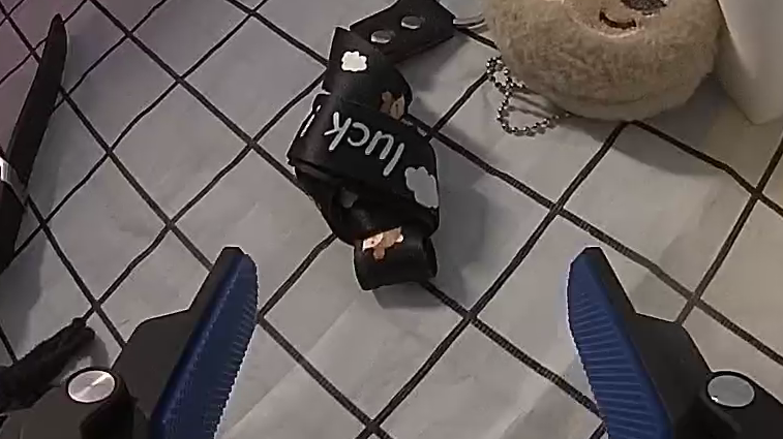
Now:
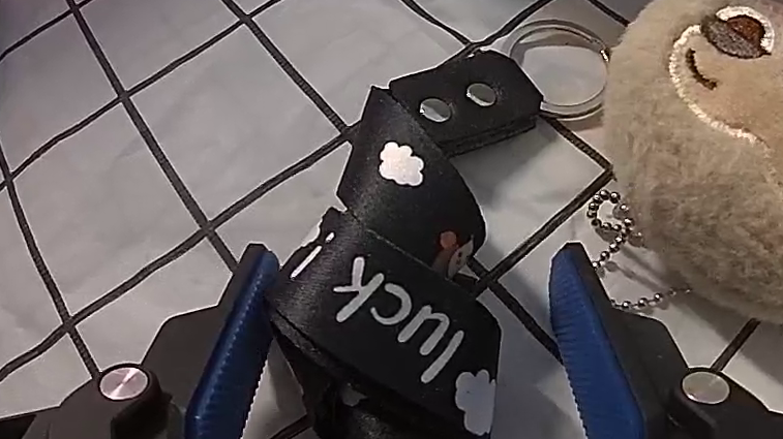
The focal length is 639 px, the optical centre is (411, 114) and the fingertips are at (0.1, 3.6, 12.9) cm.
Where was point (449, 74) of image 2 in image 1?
[389, 15]
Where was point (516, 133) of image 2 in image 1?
[439, 42]
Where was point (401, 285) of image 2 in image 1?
[362, 122]
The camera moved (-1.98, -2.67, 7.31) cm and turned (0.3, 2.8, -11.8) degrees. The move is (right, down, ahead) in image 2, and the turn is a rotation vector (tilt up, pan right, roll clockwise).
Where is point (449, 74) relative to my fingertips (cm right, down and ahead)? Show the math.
In image 1: (389, 15)
Lens distortion: small
Without the rotation = (389, 15) rotated by (-0.3, -2.8, 11.8) degrees = (378, 13)
Shift in x = 378 − 449 = -71 px
Pixels from centre = 378 − 411 = -33 px
Depth = (focal length × move right − pixels from centre × move ahead) ÷ shift = (639 × (-1.98) − (-33) × 7.31) ÷ (-71) = (-1265.22 − (-241.23)) ÷ (-71) = -1023.99 ÷ (-71) = 14.4 cm
Right of the camera = (x − centre x) × depth ÷ focal length = (449 − 411) × 14.4 ÷ 639 = 0.9 cm
Down from the camera = (y − centre y) × depth ÷ focal length = (74 − 114) × 14.4 ÷ 639 = -0.9 cm
From the fingertips = (right, down, depth) − fingertips = (0.9, -0.9, 14.4) − (0.1, 3.6, 12.9) = (0.8, -4.5, 1.5) cm
Between the fingers? no
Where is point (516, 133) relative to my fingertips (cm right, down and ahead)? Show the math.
In image 1: (439, 42)
Lens distortion: small
Without the rotation = (439, 42) rotated by (-0.3, -2.8, 11.8) degrees = (422, 49)
Shift in x = 422 − 516 = -94 px
Pixels from centre = 422 − 411 = 11 px
Depth = (focal length × move right − pixels from centre × move ahead) ÷ shift = (639 × (-1.98) − 11 × 7.31) ÷ (-94) = (-1265.22 − 80.41) ÷ (-94) = -1345.63 ÷ (-94) = 14.3 cm
Right of the camera = (x − centre x) × depth ÷ focal length = (516 − 411) × 14.3 ÷ 639 = 2.3 cm
Down from the camera = (y − centre y) × depth ÷ focal length = (133 − 114) × 14.3 ÷ 639 = 0.4 cm
From the fingertips = (right, down, depth) − fingertips = (2.3, 0.4, 14.3) − (0.1, 3.6, 12.9) = (2.2, -3.2, 1.4) cm
Between the fingers? no
